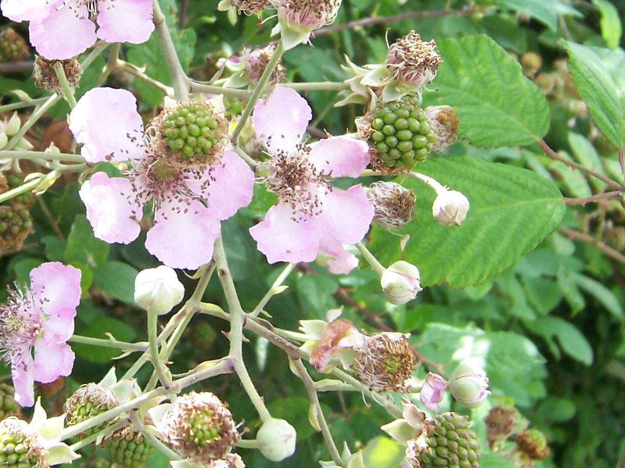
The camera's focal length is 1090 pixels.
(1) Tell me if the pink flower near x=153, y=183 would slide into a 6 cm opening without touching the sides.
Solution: Yes
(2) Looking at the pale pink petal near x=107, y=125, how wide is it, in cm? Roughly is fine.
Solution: 1
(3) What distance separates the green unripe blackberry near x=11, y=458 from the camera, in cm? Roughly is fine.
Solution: 16
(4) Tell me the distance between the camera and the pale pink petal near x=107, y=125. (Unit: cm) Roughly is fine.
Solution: 17
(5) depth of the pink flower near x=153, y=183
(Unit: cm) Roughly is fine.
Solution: 17
